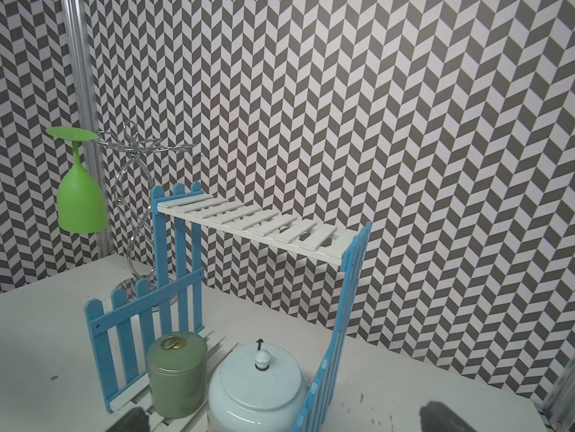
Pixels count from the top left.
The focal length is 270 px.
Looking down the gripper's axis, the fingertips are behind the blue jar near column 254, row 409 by 13 cm.
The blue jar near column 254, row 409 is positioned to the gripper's left.
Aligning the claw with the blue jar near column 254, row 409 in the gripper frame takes 2 cm left and 18 cm down.
